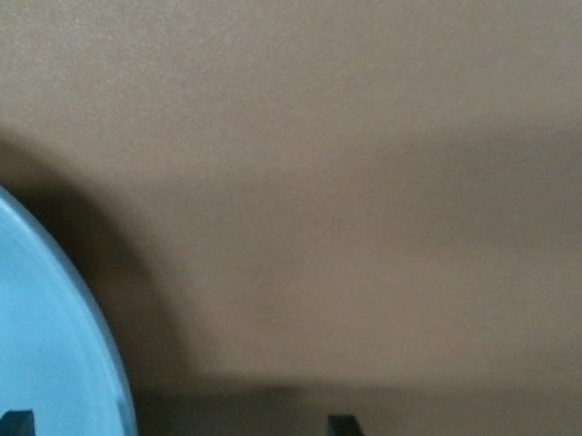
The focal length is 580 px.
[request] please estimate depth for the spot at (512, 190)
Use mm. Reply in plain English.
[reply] It's 155 mm away.
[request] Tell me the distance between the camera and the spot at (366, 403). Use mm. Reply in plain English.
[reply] The camera is 173 mm from the spot at (366, 403).
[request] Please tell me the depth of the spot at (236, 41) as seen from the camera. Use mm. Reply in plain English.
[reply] Depth: 157 mm.
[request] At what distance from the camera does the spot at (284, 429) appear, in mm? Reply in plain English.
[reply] Depth: 179 mm.
